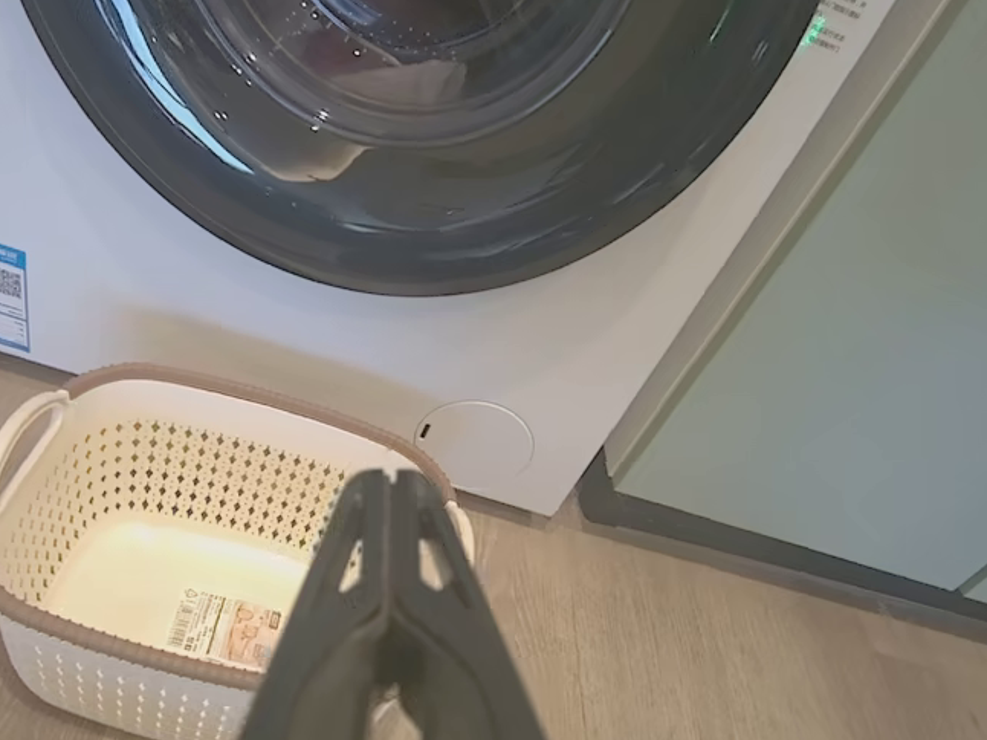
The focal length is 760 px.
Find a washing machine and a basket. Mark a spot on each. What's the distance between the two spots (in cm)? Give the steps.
Washing machine: at (365, 124), depth ≈ 52.6 cm
Basket: at (148, 526), depth ≈ 63.8 cm
Difference in the image plane ≈ 35.5 cm
Depth difference = 63.8 - 52.6 = 11.2 cm
Total distance = √(difference in the image plane² + depth difference²) = √(35.5² + 11.2²) = 37.2 cm
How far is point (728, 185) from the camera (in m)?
0.530
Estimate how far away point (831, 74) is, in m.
0.473
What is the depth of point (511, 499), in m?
0.762
